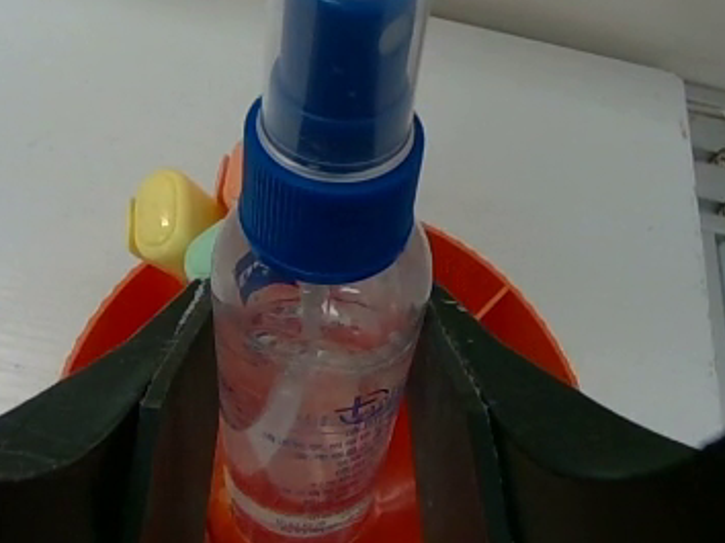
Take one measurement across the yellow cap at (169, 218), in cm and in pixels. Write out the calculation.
Actual size ≈ 2.2 cm
Edges: (142, 261), (193, 181)
Size in the image = √((193 - 142)² + (261 - 181)²) = 95 px
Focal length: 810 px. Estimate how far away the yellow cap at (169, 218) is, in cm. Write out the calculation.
Distance = focal length × actual size / size in the image = 810 × 2.2 / 95 = 18.8 cm
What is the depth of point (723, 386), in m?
0.364
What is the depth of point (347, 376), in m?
0.123
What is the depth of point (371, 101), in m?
0.095
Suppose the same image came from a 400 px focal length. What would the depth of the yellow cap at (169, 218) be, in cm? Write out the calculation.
Distance = focal length × actual size / size in the image = 400 × 2.2 / 95 = 9.3 cm
